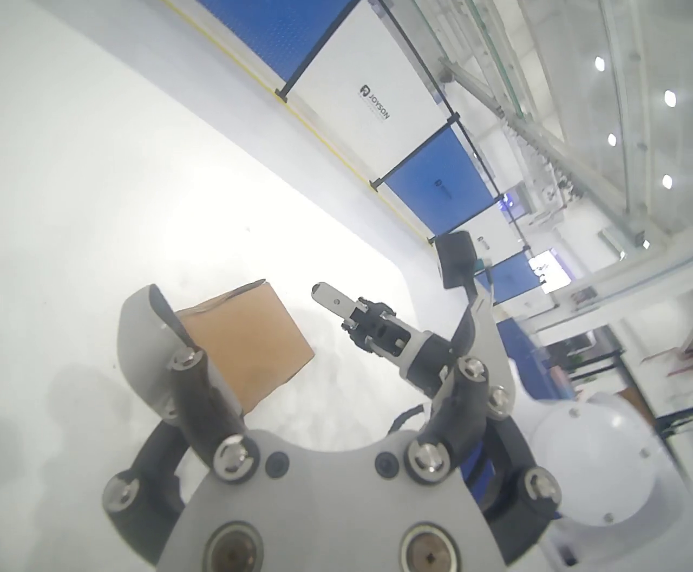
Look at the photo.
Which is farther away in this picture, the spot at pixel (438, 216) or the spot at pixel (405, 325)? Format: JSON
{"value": "spot at pixel (438, 216)"}
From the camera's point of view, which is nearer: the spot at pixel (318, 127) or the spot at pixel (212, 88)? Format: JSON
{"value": "spot at pixel (212, 88)"}
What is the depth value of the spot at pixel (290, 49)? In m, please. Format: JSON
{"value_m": 2.2}
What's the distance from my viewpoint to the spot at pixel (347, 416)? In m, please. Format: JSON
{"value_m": 0.3}
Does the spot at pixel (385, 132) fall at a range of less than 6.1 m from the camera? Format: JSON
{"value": true}
